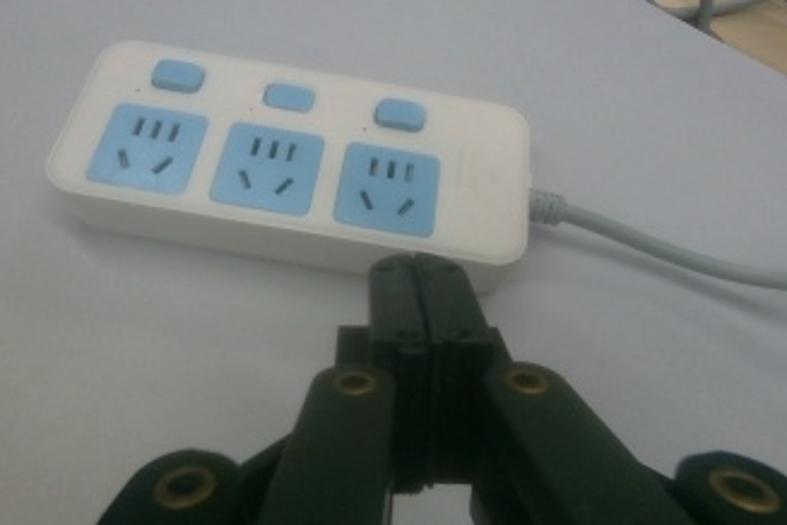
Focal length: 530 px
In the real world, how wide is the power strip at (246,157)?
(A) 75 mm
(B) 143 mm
(A) 75 mm
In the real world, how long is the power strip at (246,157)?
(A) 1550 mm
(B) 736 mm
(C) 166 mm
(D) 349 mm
(C) 166 mm
